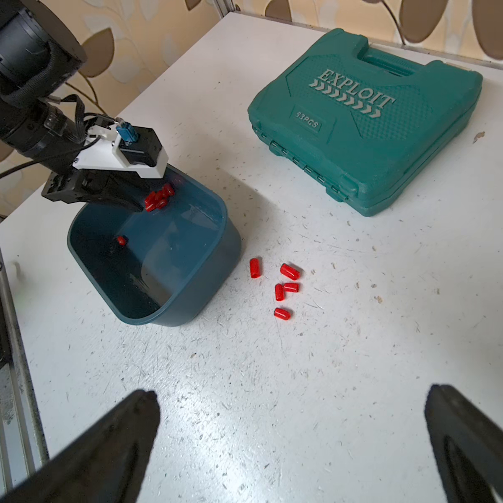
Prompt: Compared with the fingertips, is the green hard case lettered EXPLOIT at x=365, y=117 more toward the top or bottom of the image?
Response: Top

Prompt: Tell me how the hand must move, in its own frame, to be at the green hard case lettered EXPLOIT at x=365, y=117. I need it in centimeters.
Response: 9.0 cm right, then 6.7 cm up, then 29.2 cm forward

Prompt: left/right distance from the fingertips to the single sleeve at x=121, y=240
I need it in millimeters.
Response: 257 mm left

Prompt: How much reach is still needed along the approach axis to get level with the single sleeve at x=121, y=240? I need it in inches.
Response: 13.0 in

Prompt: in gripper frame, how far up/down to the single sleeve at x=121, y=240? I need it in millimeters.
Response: 98 mm down

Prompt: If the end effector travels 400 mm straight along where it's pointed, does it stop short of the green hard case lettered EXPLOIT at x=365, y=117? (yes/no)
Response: No

